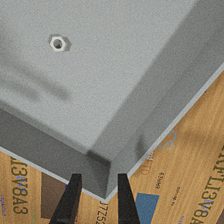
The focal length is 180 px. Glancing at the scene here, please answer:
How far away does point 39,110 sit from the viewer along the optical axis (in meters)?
0.20

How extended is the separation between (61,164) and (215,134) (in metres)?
0.18

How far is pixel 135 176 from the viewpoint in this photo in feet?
0.77

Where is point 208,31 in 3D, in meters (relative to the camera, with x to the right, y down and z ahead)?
(0.091, -0.076, 0.169)

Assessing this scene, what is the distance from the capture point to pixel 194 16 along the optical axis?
0.17m

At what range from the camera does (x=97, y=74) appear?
0.18 metres

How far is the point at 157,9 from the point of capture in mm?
163

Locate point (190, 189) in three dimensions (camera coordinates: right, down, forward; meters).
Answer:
(0.107, 0.105, 0.241)

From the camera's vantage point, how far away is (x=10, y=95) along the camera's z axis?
195 millimetres

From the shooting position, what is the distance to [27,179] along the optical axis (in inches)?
9.42

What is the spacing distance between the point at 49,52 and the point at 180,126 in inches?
6.42

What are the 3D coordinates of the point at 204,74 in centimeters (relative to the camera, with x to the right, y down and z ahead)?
(7.5, -3.0, 14.5)

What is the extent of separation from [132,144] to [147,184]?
0.267 ft

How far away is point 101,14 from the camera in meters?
0.17

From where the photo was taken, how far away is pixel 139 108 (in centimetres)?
19.8
